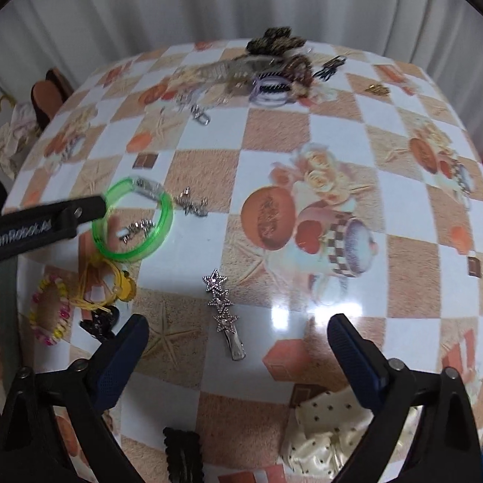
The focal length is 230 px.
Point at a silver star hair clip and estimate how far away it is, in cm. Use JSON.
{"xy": [223, 312], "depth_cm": 15.3}
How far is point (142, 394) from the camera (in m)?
0.14
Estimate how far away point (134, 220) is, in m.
0.18
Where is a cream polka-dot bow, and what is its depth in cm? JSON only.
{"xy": [329, 435], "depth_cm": 8.9}
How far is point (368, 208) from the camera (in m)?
0.17
